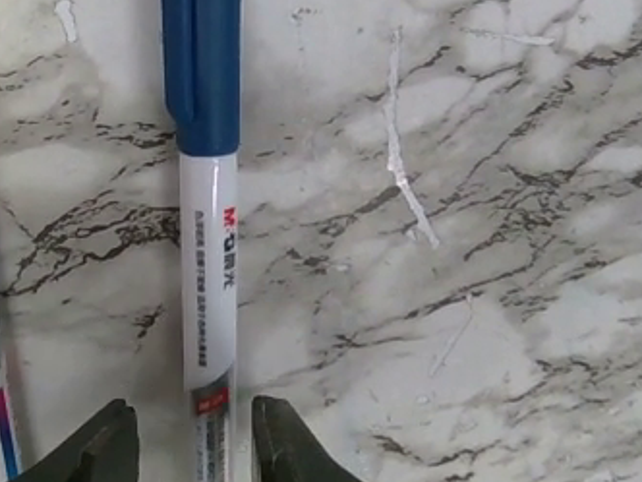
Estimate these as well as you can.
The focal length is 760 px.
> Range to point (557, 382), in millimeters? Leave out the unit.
176
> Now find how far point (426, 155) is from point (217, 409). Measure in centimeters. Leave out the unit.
6
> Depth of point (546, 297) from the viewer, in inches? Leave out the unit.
7
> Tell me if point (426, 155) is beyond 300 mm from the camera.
Nope.
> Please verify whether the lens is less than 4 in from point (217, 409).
Nope.
